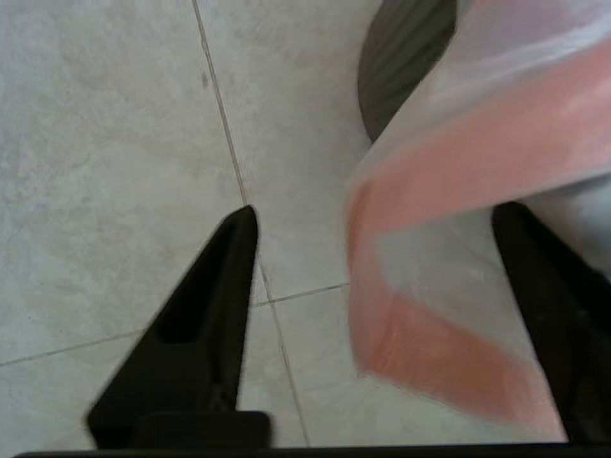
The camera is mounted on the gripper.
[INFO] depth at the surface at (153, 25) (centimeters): 31
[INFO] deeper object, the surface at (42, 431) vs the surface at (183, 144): surface at (42, 431)
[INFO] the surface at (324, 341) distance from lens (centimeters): 38
